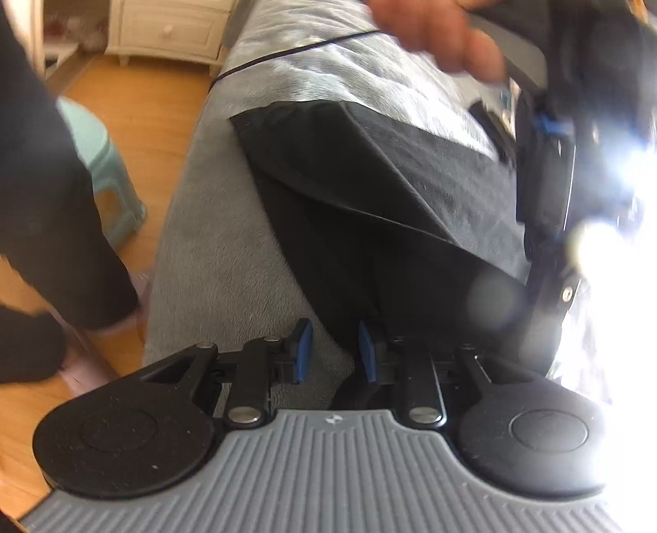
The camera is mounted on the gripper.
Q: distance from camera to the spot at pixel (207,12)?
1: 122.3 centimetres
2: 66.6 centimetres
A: 2
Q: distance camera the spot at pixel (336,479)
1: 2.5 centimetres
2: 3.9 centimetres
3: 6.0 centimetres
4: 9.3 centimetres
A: 2
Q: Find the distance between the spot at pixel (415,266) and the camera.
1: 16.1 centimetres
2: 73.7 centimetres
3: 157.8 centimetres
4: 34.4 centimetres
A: 1
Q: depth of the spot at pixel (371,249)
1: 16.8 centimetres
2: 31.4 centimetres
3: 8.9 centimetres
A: 1
